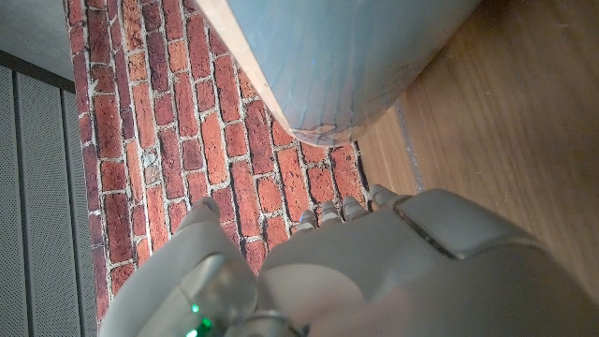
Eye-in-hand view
Along the camera's viewing axis, the spot at (182, 90) is 24.3 inches out.
Of the spot at (247, 108) and the spot at (510, 157), the shallower in depth is the spot at (510, 157).
From where the picture was taken, the spot at (79, 216) is about 46.0 inches away.
From where the picture was taken, the spot at (442, 66) is about 6.9 inches away.
The actual distance between the spot at (247, 108) and the spot at (510, 157) is close to 21.5 inches.
A straight line from the spot at (203, 61) to the spot at (182, 90) would be 3.9 inches long.
